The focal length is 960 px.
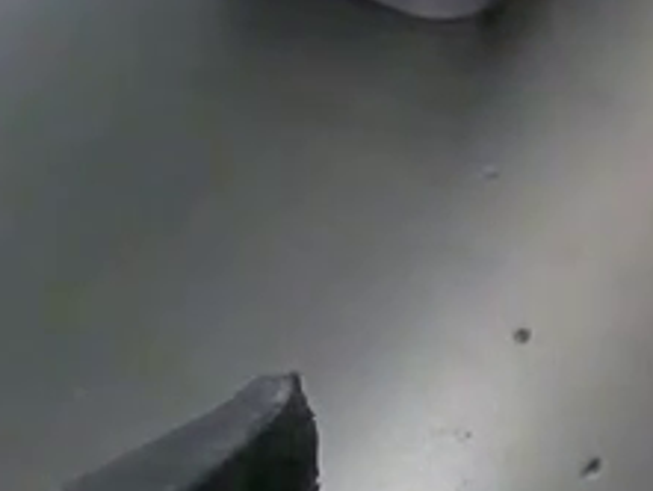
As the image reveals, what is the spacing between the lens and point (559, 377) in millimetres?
279

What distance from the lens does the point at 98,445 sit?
0.29 meters

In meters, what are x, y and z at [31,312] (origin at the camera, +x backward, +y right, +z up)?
(-0.316, -0.084, -0.020)

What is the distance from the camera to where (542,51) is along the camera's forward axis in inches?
13.35

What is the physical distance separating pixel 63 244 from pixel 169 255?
0.03 meters

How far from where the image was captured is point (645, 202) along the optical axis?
0.994 feet

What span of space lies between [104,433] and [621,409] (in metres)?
0.15

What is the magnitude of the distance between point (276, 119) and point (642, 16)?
13.8 centimetres

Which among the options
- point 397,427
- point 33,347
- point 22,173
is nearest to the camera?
point 397,427

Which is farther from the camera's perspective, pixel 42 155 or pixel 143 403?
pixel 42 155

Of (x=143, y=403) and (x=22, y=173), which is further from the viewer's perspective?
(x=22, y=173)

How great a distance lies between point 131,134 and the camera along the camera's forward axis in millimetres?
344

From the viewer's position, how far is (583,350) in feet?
0.92

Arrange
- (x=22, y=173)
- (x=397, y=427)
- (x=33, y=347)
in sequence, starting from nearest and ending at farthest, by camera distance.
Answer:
(x=397, y=427) < (x=33, y=347) < (x=22, y=173)

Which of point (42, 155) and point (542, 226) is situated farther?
point (42, 155)

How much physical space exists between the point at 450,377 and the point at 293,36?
0.466 ft

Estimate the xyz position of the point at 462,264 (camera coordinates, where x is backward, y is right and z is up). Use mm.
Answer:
(-302, 43, -6)

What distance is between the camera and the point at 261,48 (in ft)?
1.17

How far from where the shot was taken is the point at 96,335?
309 millimetres

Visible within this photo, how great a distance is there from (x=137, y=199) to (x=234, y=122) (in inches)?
1.60

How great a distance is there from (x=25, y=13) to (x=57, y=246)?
99 millimetres

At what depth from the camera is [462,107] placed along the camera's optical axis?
13.04 inches

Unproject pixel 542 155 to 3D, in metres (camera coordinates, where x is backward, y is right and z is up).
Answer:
(-0.317, 0.073, 0.031)
